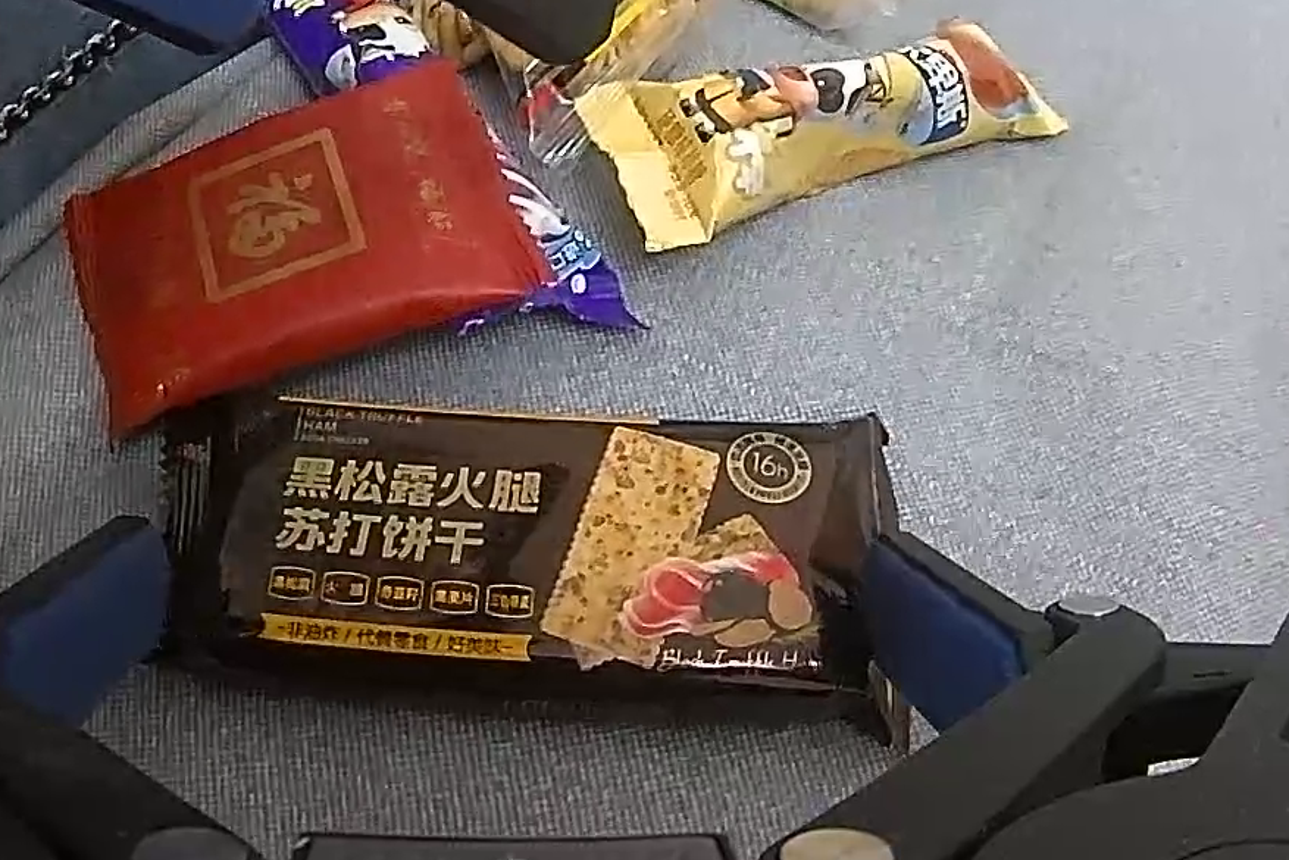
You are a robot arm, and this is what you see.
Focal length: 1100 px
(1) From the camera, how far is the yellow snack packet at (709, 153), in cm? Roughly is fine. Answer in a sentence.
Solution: In camera coordinates, the yellow snack packet at (709, 153) has a depth of 20 centimetres.
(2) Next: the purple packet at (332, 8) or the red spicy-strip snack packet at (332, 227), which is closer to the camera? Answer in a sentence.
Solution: Between the purple packet at (332, 8) and the red spicy-strip snack packet at (332, 227), the one that comes first in depth is the red spicy-strip snack packet.
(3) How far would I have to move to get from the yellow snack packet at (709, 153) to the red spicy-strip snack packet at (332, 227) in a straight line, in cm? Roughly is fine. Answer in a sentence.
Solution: A string stretched from the yellow snack packet at (709, 153) to the red spicy-strip snack packet at (332, 227) would measure 7 centimetres.
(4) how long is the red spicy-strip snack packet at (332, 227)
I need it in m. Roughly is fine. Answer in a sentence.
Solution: The span of the red spicy-strip snack packet at (332, 227) along its longest direction is 0.08 metres.
